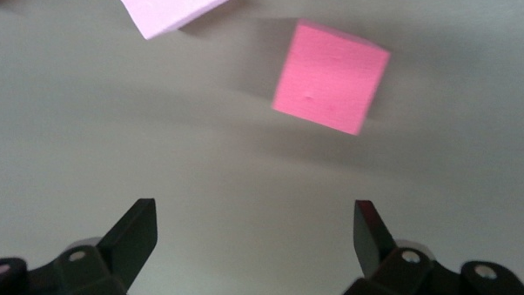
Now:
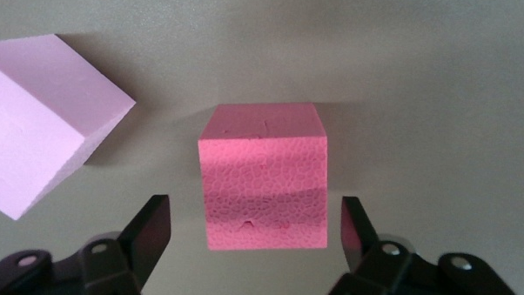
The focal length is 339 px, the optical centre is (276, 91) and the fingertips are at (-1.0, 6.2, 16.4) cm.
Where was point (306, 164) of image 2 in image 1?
[368, 68]
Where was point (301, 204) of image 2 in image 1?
[351, 97]
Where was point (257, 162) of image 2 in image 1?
[334, 55]
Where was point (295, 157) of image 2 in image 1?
[363, 60]
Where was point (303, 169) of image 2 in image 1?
[365, 71]
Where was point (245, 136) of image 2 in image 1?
[331, 34]
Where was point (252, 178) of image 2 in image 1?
[326, 66]
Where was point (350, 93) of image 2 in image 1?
[400, 43]
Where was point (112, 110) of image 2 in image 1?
out of view
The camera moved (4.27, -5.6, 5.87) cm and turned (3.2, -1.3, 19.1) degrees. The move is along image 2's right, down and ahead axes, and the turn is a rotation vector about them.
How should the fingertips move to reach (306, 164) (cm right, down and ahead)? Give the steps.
Same point in image 1: (368, 68)
Lens distortion: small
Corrected for the turn = (368, 68) rotated by (-3.2, 1.3, -19.1) degrees = (366, 56)
Shift in y = 56 − 164 = -108 px
Pixels from centre = 56 − 91 = -35 px
Depth = (focal length × move down − pixels from centre × move ahead) / shift = (339 × (-5.6) − (-35) × 5.87) / (-108) = (-1898.4 − (-205.45)) / (-108) = -1692.95 / (-108) = 15.7 cm
Right of the camera = (x − centre x) × depth / focal length = (306 − 276) × 15.7 / 339 = 1.4 cm
Down from the camera = (y − centre y) × depth / focal length = (164 − 91) × 15.7 / 339 = 3.4 cm
Offset = (right, down, depth) − fingertips = (1.4, 3.4, 15.7) − (-1.0, 6.2, 16.4) = (2.4, -2.8, -0.7) cm
Is that point where the fingertips would close? no
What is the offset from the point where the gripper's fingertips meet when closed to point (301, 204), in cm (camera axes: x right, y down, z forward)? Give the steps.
Same point in image 1: (351, 97)
Lens distortion: small
Corrected for the turn = (351, 97) rotated by (-3.2, 1.3, -19.1) degrees = (360, 89)
Shift in y = 89 − 204 = -115 px
Pixels from centre = 89 − 91 = -2 px
Depth = (focal length × move down − pixels from centre × move ahead) / shift = (339 × (-5.6) − (-2) × 5.87) / (-115) = (-1898.4 − (-11.74)) / (-115) = -1886.66 / (-115) = 16.4 cm
Right of the camera = (x − centre x) × depth / focal length = (301 − 276) × 16.4 / 339 = 1.2 cm
Down from the camera = (y − centre y) × depth / focal length = (204 − 91) × 16.4 / 339 = 5.5 cm
Offset = (right, down, depth) − fingertips = (1.2, 5.5, 16.4) − (-1.0, 6.2, 16.4) = (2.2, -0.7, 0.0) cm
Is that point where the fingertips would close? maybe
